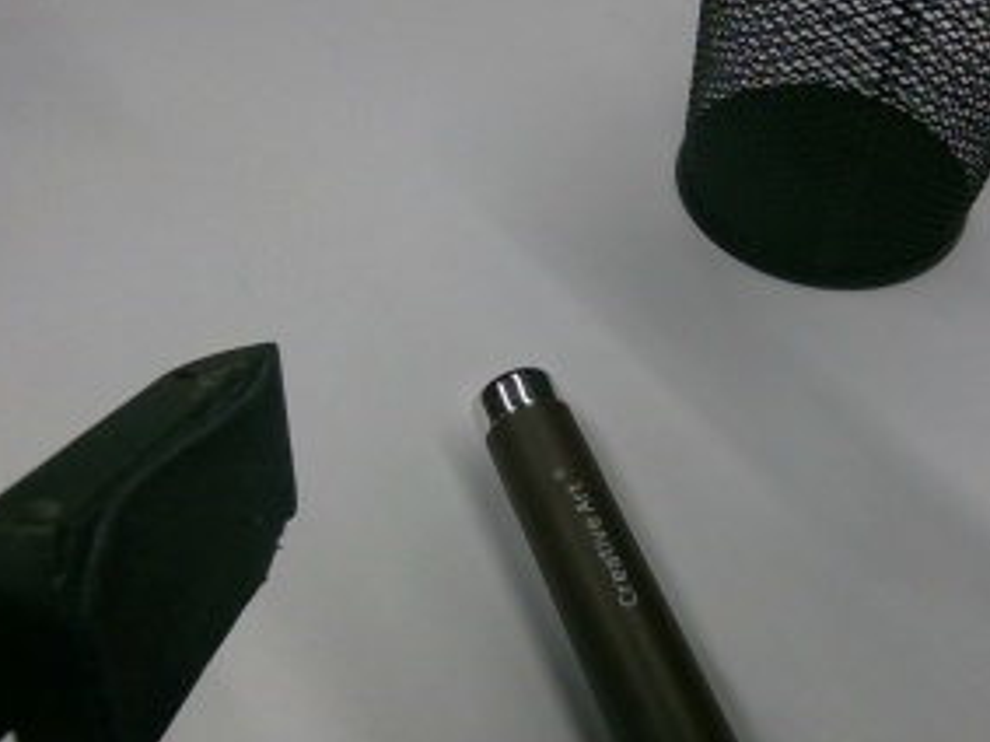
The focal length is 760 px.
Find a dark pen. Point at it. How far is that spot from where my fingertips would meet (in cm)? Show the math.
Where the fingertips would meet: pixel (643, 368), depth ≈ 11.2 cm
Dark pen: pixel (596, 579), depth ≈ 13.4 cm
Forward = object depth − fingertip depth = 13.4 − 11.2 = 2.2 cm
Right of the fingertips ≈ -0.6 cm
Down from the fingertips ≈ 3.8 cm
Distance = √(forward² + right² + down²) = √(2.2² + (-0.6)² + 3.8²) = 4.4 cm
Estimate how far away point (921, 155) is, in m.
0.168
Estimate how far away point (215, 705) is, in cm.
13.8
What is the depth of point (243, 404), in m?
0.076
